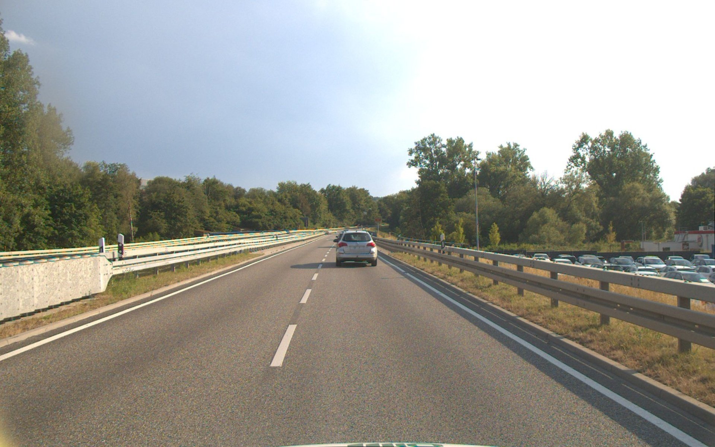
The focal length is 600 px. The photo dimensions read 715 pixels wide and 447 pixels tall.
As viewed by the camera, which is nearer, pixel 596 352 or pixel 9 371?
pixel 9 371

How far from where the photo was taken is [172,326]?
9.93 meters

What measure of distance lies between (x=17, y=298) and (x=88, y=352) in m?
2.44

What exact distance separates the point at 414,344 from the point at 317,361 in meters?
1.71

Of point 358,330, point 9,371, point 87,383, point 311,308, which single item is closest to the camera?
point 87,383

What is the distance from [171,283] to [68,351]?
10.4 metres

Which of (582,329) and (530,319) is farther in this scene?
(530,319)

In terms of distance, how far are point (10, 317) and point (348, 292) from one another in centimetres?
857

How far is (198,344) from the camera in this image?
831 centimetres

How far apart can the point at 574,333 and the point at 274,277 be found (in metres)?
15.1

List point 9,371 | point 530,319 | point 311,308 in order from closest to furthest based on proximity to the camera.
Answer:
1. point 9,371
2. point 530,319
3. point 311,308

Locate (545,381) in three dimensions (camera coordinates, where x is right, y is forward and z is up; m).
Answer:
(1.93, 6.37, -1.63)

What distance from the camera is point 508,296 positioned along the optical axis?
13.4 metres

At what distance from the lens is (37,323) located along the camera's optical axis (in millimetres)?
10476

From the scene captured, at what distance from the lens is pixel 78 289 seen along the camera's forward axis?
11679mm

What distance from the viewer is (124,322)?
10261 mm

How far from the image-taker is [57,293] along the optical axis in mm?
10729

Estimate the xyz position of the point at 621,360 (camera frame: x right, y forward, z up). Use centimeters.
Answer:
(297, 690, -154)

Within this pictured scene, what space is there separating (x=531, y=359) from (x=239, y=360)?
361 centimetres

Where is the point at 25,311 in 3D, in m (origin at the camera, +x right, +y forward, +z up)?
(-5.41, 9.62, -1.40)

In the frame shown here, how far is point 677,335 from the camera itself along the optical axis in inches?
246

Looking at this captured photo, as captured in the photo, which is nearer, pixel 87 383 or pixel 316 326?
pixel 87 383

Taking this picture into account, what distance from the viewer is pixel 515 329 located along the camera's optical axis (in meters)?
9.82
